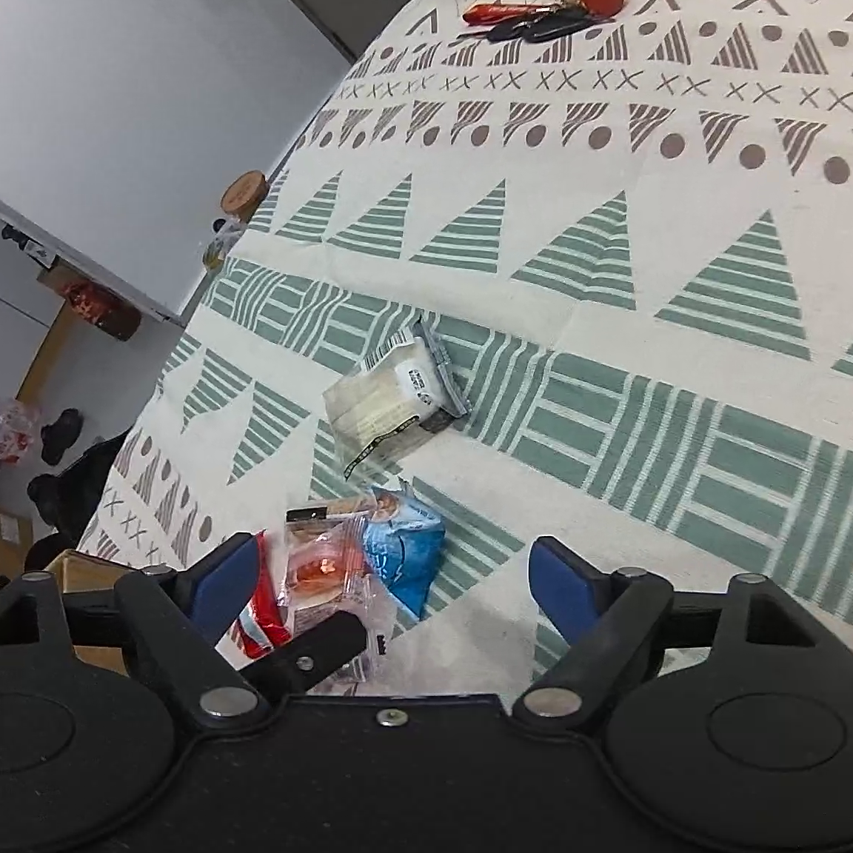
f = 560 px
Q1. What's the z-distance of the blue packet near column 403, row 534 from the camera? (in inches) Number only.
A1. 8.7

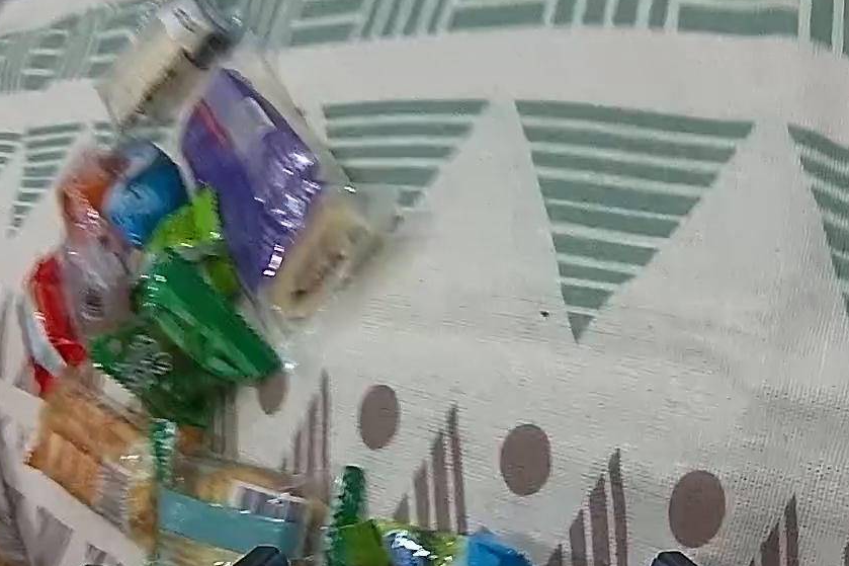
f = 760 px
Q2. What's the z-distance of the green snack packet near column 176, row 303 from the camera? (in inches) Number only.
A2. 8.4

